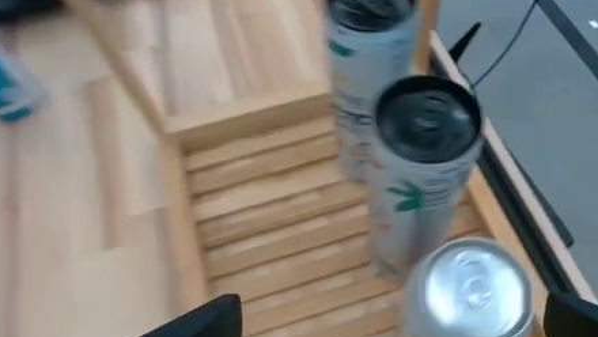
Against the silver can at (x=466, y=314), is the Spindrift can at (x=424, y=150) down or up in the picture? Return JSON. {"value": "up"}
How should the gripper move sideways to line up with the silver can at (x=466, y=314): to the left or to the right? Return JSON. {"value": "right"}
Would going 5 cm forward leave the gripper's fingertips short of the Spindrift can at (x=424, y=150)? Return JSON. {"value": true}
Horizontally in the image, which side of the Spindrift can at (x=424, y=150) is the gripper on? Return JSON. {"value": "left"}
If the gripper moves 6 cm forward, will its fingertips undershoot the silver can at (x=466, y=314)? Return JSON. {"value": true}
